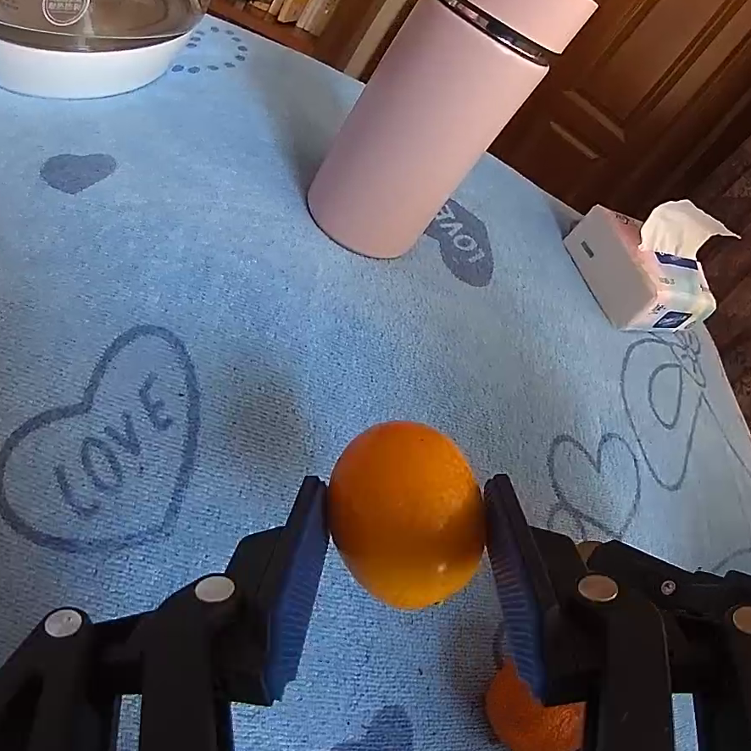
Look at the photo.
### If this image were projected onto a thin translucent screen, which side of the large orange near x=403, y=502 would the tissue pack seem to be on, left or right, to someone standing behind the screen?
left

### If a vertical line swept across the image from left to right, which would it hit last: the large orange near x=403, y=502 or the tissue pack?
the tissue pack

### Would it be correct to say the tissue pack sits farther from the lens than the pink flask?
yes

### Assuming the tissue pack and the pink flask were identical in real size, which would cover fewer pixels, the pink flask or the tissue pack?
the tissue pack

